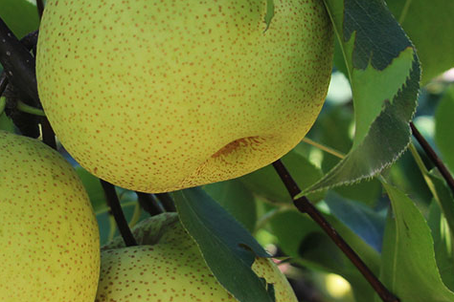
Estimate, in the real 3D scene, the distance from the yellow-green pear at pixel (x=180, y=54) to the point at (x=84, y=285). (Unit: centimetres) Around 8.8 cm.
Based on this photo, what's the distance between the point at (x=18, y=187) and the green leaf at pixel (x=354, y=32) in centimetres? Around 11.2 cm.
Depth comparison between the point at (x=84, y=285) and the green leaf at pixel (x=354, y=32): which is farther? The point at (x=84, y=285).
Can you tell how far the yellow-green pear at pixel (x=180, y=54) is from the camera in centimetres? Around 35.2 cm.
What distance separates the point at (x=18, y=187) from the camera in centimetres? Around 39.0 cm.
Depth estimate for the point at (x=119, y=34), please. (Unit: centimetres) Around 35.7 cm.
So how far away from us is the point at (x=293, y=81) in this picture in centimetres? Around 36.6 cm.
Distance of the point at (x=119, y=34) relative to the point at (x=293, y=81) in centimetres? Around 5.2 cm.
